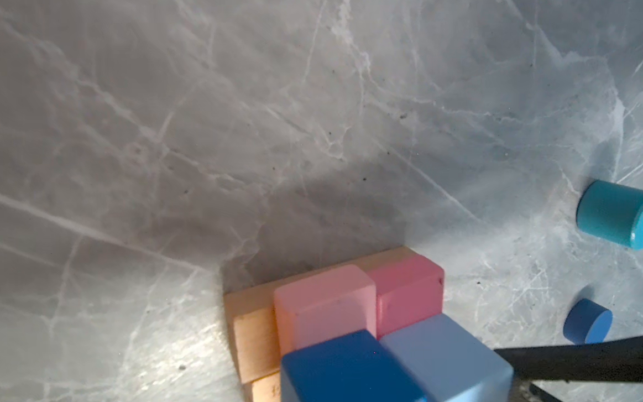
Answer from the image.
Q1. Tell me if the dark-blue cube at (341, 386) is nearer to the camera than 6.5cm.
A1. No

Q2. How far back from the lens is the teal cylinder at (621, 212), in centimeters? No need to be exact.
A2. 19cm

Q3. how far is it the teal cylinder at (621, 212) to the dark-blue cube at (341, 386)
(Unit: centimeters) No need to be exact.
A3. 18cm

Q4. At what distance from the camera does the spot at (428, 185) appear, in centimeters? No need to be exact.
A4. 15cm

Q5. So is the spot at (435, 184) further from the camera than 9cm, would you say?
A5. Yes

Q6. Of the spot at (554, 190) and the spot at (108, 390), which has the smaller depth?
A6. The spot at (108, 390)

